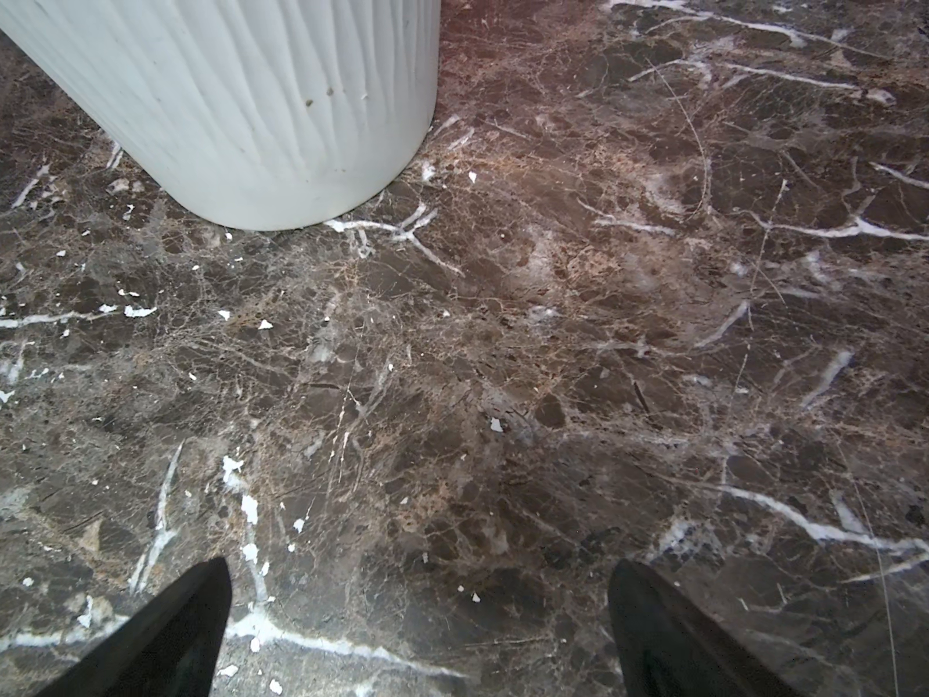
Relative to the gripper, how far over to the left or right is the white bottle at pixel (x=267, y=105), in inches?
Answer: Left by 2.5 inches.
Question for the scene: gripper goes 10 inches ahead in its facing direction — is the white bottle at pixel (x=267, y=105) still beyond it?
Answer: No.
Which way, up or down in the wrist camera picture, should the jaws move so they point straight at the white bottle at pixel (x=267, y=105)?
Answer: Up.
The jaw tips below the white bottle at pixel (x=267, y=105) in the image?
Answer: Yes.
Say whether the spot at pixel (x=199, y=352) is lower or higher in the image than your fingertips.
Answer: Higher.
